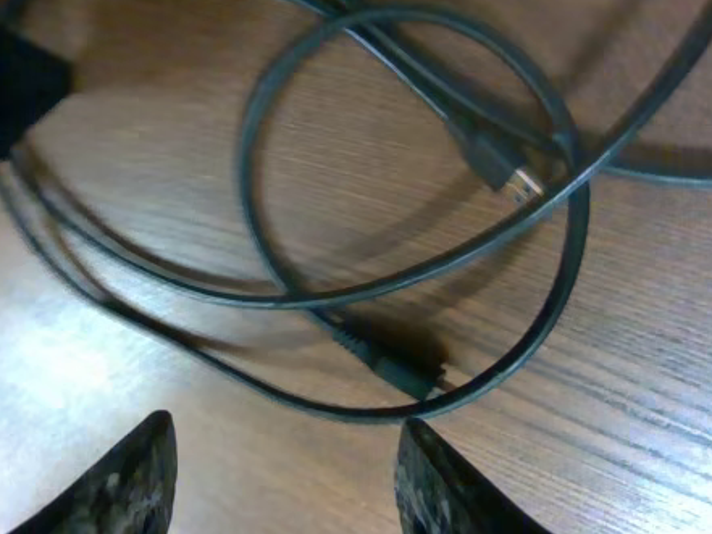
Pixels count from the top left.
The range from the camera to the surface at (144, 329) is 10.1 inches.
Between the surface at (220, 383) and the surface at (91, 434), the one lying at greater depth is the surface at (91, 434).
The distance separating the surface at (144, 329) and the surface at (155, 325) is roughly 0.3 inches.
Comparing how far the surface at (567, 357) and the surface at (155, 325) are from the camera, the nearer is the surface at (567, 357).
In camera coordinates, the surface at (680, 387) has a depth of 7.3 inches.
